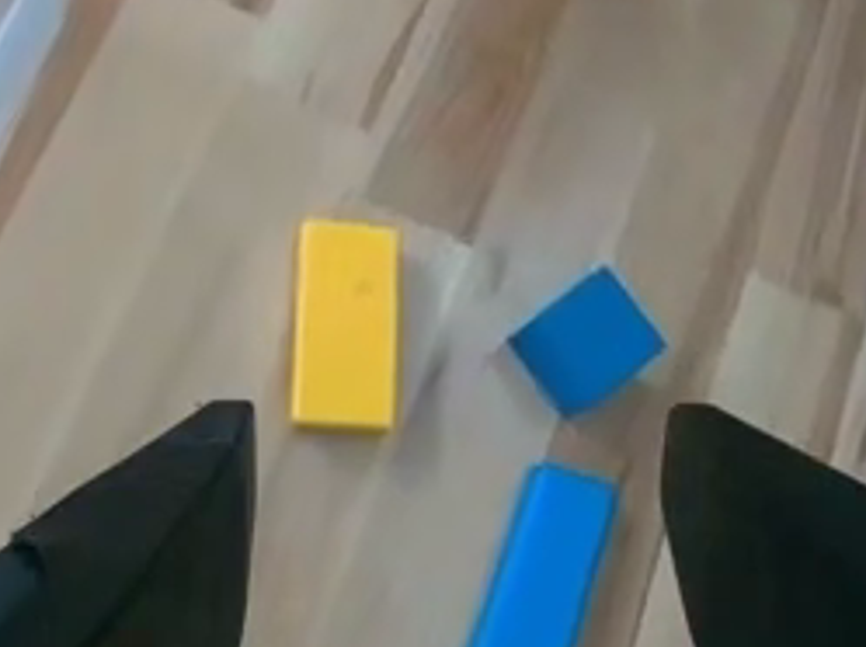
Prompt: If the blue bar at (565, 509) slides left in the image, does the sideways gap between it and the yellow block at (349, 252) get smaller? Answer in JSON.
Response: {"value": "yes"}

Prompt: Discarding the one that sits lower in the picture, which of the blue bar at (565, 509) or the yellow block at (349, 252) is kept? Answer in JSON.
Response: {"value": "the yellow block"}

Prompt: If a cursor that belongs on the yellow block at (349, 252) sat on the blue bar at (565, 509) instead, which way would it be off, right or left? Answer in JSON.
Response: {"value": "right"}

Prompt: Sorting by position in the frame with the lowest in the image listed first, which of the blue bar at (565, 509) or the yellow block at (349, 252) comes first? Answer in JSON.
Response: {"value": "the blue bar"}

